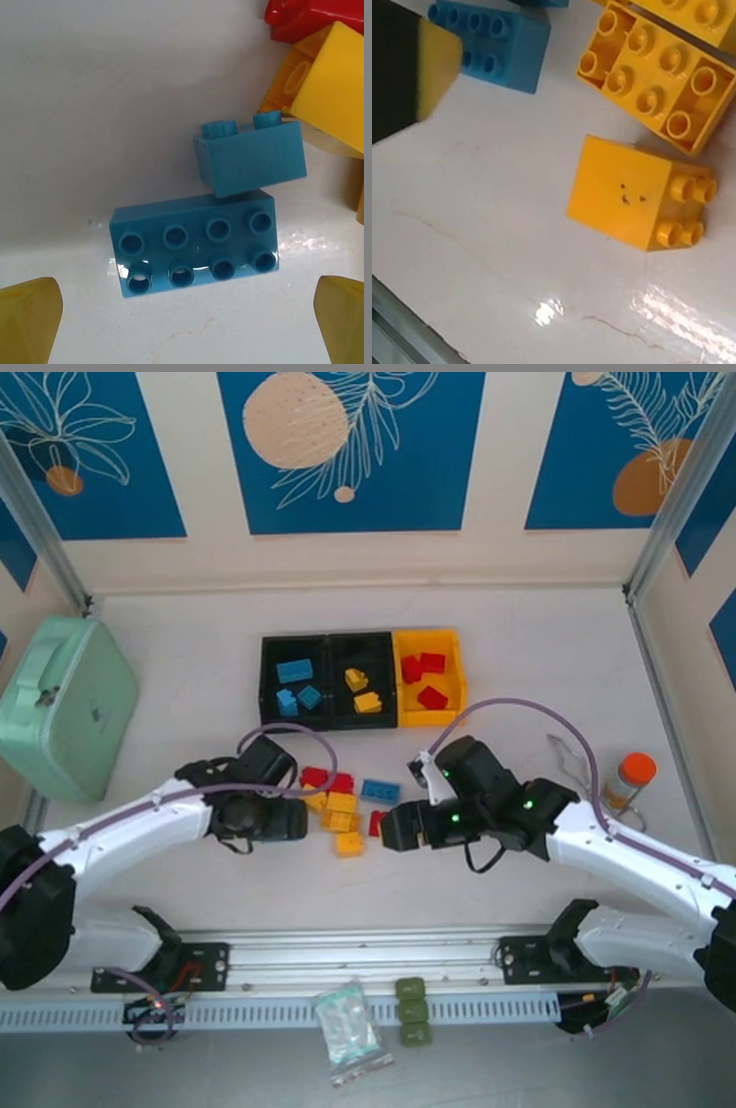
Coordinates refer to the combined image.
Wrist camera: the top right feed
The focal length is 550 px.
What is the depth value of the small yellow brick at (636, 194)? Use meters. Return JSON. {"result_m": 0.186}
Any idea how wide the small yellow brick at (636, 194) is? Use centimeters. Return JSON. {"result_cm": 3.2}
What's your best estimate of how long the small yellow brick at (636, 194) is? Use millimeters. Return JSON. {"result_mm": 50}
